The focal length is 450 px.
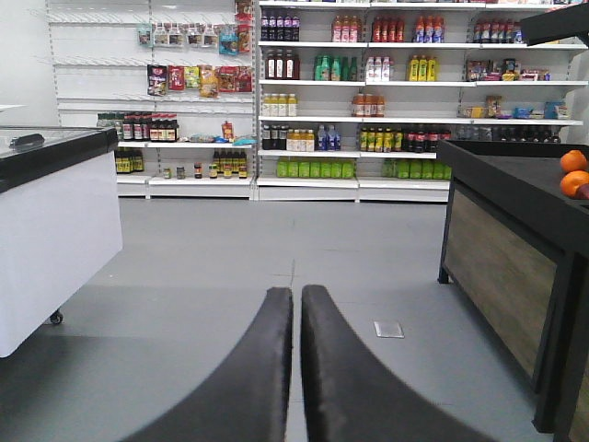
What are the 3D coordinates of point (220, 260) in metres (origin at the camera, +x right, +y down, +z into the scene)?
(-0.418, 0.320, 2.690)

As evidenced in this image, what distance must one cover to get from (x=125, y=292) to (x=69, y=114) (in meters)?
2.593

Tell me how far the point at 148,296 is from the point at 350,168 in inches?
91.24

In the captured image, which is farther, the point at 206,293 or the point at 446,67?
the point at 446,67

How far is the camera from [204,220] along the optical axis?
340.3cm

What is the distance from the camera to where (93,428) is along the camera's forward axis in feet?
4.565

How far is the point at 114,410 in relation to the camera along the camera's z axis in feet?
4.814

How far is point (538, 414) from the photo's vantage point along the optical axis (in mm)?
1406

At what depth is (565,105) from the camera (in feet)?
12.835

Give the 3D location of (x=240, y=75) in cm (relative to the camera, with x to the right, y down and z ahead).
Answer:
(-44.9, -116.4, 405.7)

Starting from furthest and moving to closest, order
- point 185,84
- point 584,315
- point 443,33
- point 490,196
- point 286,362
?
point 185,84
point 443,33
point 490,196
point 584,315
point 286,362

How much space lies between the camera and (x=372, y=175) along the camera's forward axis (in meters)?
4.170

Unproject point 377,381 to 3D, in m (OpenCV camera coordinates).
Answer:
(0.014, 0.029, 0.075)

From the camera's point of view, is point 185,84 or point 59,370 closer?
point 59,370

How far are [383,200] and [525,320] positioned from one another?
2.486 meters

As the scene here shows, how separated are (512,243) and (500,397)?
526 millimetres

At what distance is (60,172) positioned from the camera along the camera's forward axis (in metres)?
1.435

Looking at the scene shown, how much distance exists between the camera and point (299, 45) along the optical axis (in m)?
3.744

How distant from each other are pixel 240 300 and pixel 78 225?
2.904ft

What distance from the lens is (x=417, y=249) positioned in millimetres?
2899

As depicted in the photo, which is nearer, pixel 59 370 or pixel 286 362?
pixel 286 362

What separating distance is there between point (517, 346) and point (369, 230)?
67.38 inches

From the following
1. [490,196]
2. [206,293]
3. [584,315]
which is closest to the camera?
[584,315]
